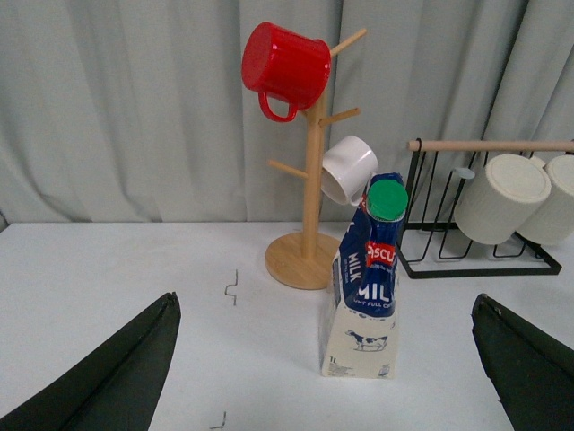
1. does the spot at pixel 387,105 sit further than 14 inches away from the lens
yep
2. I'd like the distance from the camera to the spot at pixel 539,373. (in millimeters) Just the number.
77
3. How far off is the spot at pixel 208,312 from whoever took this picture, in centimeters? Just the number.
44.3
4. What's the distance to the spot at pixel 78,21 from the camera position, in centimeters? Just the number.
41.6
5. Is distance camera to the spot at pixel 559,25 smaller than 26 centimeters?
nope
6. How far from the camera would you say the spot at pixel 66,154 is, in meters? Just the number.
0.512
